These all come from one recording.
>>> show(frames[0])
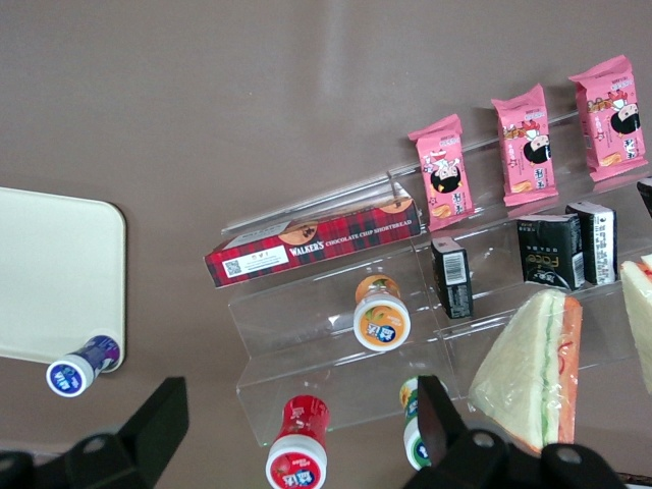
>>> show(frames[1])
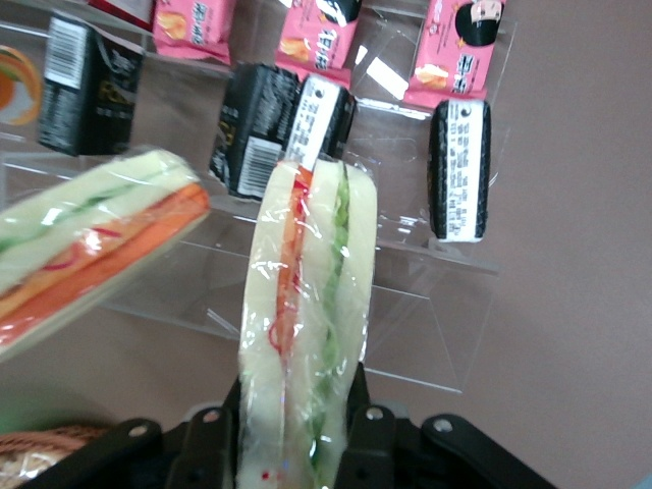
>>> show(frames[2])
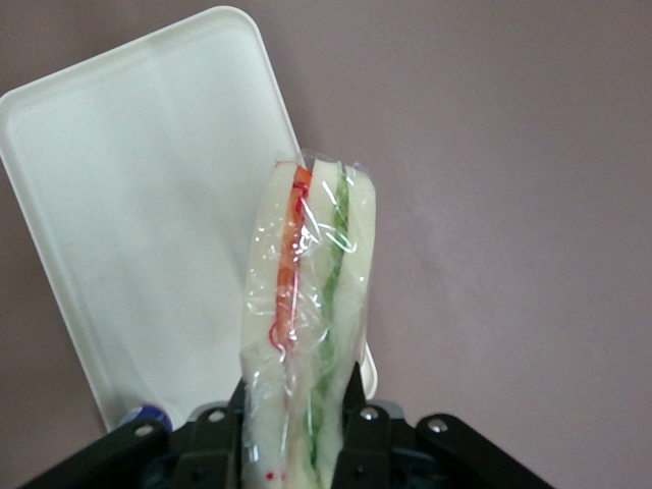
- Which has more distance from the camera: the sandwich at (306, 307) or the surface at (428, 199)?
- The surface at (428, 199) lies farther out.
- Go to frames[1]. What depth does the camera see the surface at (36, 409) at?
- It's 44.6 cm away.
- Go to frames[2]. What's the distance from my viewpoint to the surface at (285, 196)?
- Maybe 16.4 cm.
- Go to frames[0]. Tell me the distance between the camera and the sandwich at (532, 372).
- The depth is 33.1 cm.
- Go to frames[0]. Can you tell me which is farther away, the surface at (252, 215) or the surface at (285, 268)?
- Probably the surface at (252, 215).
